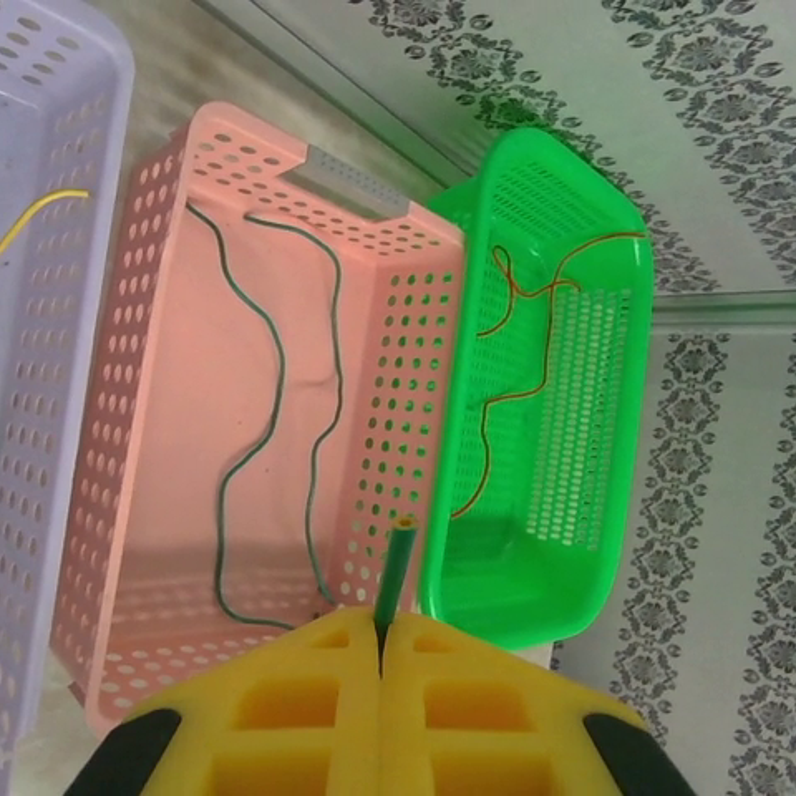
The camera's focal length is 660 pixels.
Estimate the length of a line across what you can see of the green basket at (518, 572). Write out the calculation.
True size ~ 37.9 cm
Opposite edges: (531, 644), (545, 134)
Size in the image = sqrt((545 - 531)**2 + (644 - 134)**2) = 510 px
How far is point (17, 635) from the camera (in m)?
0.271
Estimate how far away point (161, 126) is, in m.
0.368
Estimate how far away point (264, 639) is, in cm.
41.7
